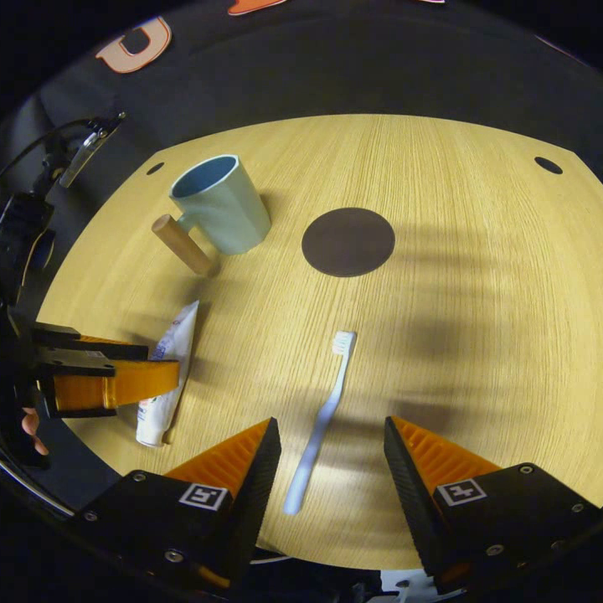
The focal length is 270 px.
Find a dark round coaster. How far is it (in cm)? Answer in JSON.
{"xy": [350, 237], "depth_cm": 24.5}
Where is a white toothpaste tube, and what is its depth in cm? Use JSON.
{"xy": [157, 409], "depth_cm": 18.6}
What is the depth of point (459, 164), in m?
0.278
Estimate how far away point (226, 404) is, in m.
0.201
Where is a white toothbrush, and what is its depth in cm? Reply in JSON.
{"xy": [342, 340], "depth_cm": 20.4}
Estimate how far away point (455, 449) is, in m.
0.097
